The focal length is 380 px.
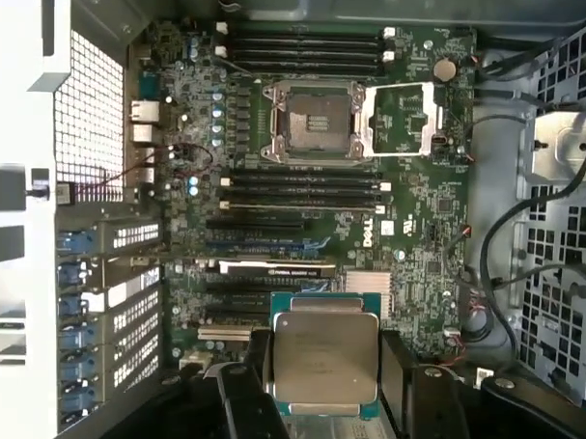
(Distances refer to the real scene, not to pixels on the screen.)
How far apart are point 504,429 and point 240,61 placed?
0.337 metres

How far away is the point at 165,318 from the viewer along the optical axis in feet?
1.196

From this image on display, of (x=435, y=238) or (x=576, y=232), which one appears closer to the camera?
(x=576, y=232)

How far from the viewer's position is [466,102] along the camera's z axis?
35.4cm

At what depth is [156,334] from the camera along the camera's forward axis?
35.1cm

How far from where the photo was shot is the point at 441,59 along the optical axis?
13.78 inches

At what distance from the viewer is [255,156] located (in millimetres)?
355

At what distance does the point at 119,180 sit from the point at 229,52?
0.489 feet

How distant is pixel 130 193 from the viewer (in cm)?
33.0

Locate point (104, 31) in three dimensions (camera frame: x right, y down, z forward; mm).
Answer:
(-134, -134, 273)

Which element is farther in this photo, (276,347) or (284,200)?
(284,200)

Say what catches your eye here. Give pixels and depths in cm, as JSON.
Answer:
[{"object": "motherboard", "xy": [411, 213], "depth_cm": 35.9}, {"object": "cpu", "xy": [324, 370], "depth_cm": 15.5}]

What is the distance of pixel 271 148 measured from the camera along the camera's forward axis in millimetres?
352

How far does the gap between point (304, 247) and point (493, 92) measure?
237 millimetres

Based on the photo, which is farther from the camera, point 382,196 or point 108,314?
point 382,196

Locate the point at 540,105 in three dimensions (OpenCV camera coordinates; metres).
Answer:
(0.229, -0.106, 0.350)

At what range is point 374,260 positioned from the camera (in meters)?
0.361

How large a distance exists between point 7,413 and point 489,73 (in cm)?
60.0
